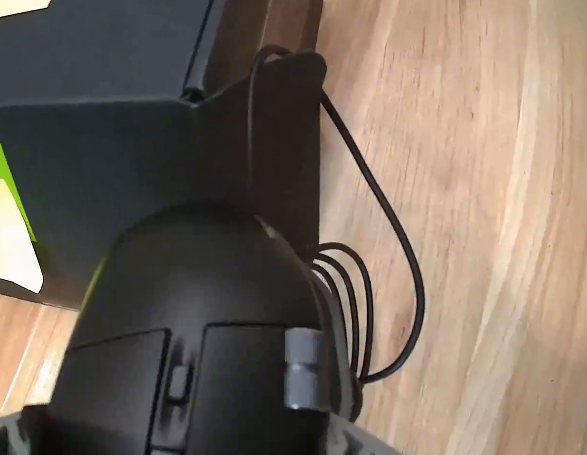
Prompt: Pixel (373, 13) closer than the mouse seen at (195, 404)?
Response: No.

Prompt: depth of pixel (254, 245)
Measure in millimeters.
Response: 108 millimeters.

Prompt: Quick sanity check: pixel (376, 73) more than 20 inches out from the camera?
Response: No.

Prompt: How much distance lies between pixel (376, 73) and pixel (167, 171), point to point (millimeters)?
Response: 206 millimeters.

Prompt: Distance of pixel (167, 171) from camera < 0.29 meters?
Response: Yes.

